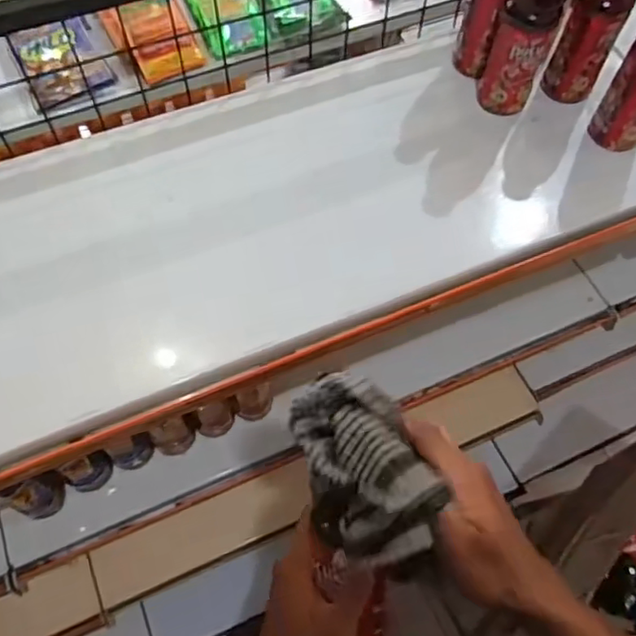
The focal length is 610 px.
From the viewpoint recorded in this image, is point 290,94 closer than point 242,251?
No

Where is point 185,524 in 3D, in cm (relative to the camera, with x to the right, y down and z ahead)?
(-24.9, 38.8, 114.9)

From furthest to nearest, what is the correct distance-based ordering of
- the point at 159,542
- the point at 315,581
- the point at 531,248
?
the point at 159,542 > the point at 531,248 > the point at 315,581

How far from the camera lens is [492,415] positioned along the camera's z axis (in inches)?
46.88

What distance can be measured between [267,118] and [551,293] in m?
0.517

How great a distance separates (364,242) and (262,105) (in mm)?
194

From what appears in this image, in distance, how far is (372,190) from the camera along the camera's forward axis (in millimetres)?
606

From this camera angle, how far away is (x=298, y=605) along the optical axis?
1.360ft

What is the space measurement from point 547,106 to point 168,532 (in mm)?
945

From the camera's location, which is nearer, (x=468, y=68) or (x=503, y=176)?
(x=503, y=176)

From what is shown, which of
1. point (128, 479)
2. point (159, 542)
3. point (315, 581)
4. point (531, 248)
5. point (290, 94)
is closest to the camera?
point (315, 581)

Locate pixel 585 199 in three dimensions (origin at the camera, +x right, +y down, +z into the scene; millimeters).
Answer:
(276, -122, 630)

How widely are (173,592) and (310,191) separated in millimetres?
1033

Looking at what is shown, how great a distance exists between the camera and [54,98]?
0.662 meters

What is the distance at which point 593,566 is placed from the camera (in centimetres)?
83.6

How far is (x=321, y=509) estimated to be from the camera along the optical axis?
0.418 metres

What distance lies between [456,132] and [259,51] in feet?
0.794

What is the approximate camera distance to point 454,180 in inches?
24.38

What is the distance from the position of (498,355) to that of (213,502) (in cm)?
61.5

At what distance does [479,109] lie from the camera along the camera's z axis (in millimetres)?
675

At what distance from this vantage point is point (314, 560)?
0.424m

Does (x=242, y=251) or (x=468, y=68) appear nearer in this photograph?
(x=242, y=251)

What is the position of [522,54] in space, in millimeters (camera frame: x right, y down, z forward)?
(202, -259, 602)
